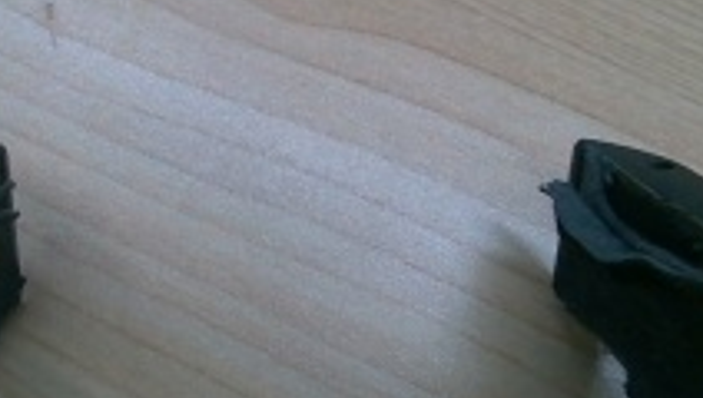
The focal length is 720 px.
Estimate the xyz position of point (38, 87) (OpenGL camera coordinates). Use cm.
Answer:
(-5.1, 1.8, -11.0)

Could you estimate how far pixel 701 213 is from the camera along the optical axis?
0.076m

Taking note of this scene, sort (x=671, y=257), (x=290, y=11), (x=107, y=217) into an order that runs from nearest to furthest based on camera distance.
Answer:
(x=671, y=257)
(x=107, y=217)
(x=290, y=11)

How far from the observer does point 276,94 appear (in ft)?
0.382

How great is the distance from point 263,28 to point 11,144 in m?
0.046

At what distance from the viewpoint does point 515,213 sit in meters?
0.114

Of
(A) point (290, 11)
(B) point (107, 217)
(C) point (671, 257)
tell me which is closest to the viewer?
(C) point (671, 257)

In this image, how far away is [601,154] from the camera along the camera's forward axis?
89 mm

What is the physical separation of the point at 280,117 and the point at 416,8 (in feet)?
0.109

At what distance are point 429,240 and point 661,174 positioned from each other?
0.114 feet

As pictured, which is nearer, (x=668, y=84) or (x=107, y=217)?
(x=107, y=217)

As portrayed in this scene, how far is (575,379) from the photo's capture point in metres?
0.105

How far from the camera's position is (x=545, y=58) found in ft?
0.417

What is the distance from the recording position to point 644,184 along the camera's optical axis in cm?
8.2

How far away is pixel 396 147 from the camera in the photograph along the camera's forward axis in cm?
11.6

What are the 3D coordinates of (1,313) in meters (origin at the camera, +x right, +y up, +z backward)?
(-0.044, -0.015, -0.087)

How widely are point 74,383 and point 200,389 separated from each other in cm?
1.7

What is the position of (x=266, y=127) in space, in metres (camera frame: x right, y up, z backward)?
(-0.014, 0.011, -0.114)

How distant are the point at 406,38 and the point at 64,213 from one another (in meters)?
0.064

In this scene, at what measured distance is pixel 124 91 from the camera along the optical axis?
0.370 ft

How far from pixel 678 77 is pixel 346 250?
6.5cm

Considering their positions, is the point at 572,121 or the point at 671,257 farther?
the point at 572,121
